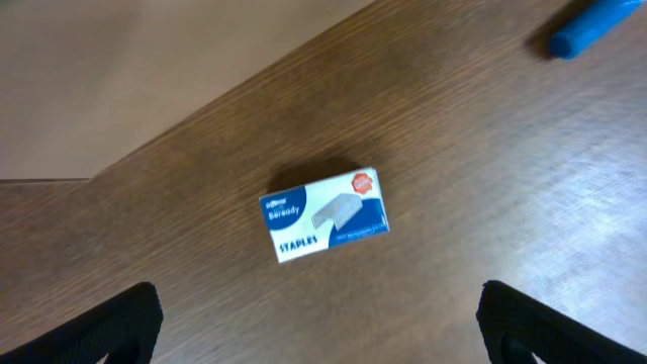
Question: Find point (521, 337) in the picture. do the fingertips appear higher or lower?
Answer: higher

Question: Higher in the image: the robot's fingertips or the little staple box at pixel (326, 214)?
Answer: the little staple box at pixel (326, 214)

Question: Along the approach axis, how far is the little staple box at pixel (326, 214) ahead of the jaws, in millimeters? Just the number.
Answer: 52

